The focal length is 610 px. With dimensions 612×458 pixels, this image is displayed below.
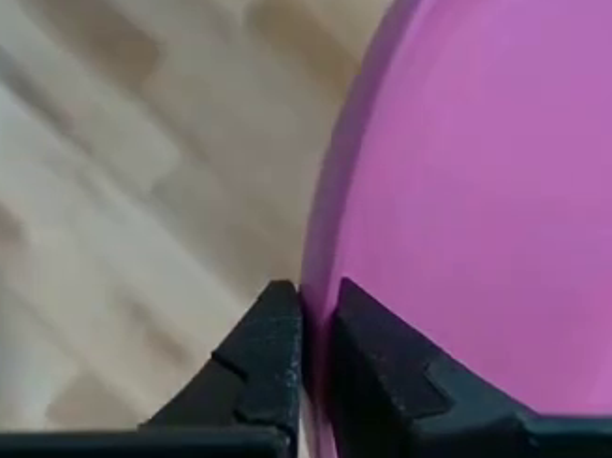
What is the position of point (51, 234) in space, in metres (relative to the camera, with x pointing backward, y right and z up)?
(-0.365, -0.159, -0.004)

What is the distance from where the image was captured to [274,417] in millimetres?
61

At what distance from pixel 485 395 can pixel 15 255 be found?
35.6cm

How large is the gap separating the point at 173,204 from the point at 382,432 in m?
0.320

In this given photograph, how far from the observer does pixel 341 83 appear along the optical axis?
0.388 m

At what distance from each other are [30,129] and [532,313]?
1.056 ft

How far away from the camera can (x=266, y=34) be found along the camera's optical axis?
38.6 cm

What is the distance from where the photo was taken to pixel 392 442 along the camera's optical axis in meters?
0.066

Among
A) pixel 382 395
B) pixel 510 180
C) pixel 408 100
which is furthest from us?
pixel 510 180

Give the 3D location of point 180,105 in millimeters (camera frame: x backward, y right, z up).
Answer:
(-378, -80, 79)

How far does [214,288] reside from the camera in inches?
14.66

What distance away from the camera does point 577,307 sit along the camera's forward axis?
0.173 metres

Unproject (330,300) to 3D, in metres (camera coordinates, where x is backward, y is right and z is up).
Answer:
(-0.096, 0.004, -0.011)

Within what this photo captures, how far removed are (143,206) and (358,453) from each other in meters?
0.315

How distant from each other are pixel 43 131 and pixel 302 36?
0.177 m

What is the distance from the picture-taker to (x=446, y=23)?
12.4cm

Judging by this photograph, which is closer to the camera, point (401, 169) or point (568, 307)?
point (401, 169)

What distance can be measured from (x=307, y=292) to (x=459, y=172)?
0.059m

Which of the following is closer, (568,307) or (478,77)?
(478,77)

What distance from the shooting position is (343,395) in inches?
3.34

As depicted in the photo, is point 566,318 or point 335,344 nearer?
point 335,344

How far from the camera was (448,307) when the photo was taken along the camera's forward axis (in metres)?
0.147

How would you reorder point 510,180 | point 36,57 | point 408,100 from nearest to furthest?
point 408,100 → point 510,180 → point 36,57
